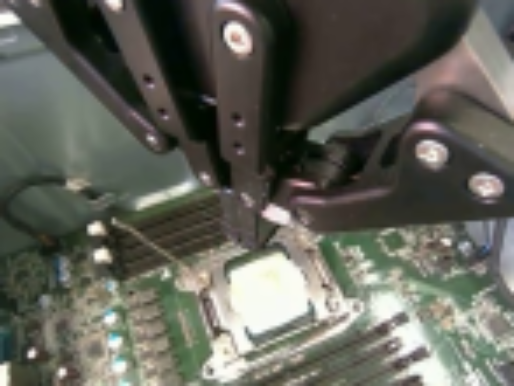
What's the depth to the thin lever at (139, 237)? 256 millimeters
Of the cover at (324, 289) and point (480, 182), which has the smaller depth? point (480, 182)
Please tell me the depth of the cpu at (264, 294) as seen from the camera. 227 millimeters
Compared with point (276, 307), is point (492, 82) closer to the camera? yes
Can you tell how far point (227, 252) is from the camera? 250 millimeters
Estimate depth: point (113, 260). 242 millimeters
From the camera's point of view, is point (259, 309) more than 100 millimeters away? yes
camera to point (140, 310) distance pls 231 millimeters
